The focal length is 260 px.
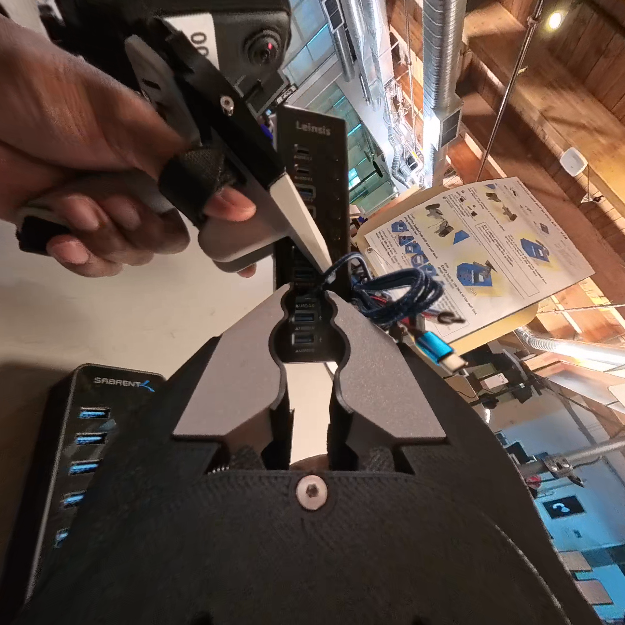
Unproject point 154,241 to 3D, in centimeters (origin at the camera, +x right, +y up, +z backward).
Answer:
(-8.9, 4.0, -14.7)

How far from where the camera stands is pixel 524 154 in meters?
3.77

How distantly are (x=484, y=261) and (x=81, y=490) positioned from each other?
2.017 feet

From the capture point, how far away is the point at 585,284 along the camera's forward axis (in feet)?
13.32

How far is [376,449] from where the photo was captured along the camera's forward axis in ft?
0.21

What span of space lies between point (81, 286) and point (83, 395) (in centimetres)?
9.0

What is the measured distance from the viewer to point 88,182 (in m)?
0.13

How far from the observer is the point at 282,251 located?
6.24 inches

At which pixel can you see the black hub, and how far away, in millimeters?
(331, 195), 166 millimeters

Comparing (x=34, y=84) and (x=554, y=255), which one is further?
(x=554, y=255)

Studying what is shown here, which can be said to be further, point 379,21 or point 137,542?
point 379,21

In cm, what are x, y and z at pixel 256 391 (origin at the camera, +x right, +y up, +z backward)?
(-1.6, -2.3, -7.6)

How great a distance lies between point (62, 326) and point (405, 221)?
574mm

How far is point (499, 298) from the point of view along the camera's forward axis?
1.597 ft

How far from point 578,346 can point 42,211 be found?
554.3 centimetres

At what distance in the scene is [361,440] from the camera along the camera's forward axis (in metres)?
0.07

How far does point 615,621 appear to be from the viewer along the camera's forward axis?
386.0 centimetres

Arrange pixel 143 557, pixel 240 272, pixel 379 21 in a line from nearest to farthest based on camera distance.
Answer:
1. pixel 143 557
2. pixel 240 272
3. pixel 379 21
